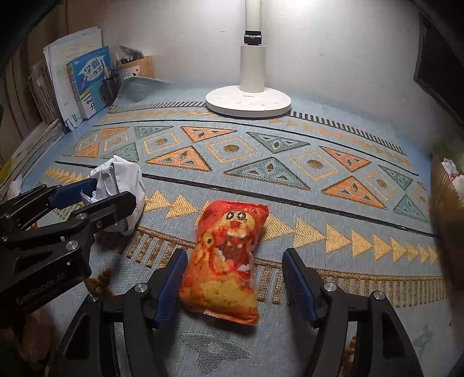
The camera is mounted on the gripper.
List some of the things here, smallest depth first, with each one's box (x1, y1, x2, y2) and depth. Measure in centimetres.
red snack packet: [179, 200, 269, 325], 9.0 cm
white desk lamp: [206, 0, 291, 118], 26.8 cm
cardboard box: [117, 56, 155, 79], 29.4 cm

